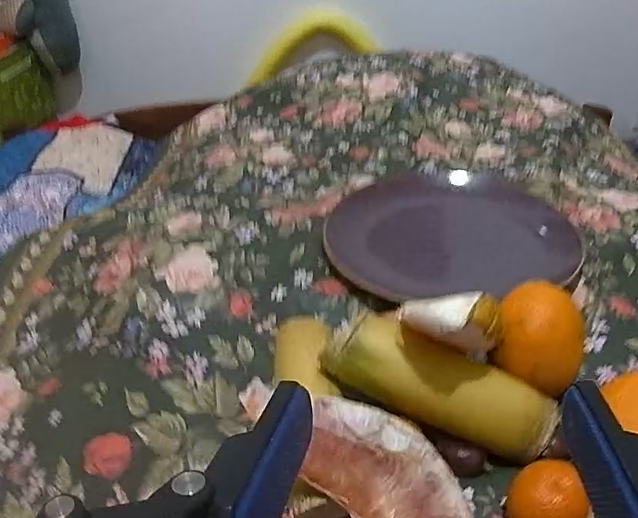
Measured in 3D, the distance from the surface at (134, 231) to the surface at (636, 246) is 0.420 m.
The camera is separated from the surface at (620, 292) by 0.291 m.
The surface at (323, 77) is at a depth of 0.677 m.
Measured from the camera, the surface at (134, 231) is 0.379 m away.
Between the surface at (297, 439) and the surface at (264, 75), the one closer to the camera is the surface at (297, 439).
